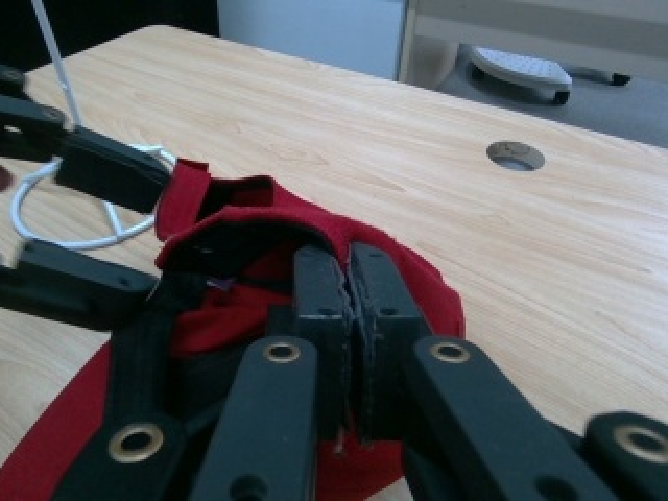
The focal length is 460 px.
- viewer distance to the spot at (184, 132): 43.2 centimetres
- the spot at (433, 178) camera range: 38.9 centimetres
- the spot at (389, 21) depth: 136.4 centimetres
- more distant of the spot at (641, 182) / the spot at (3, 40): The spot at (3, 40)
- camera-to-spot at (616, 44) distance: 117.8 centimetres
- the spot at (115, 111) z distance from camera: 45.8 centimetres
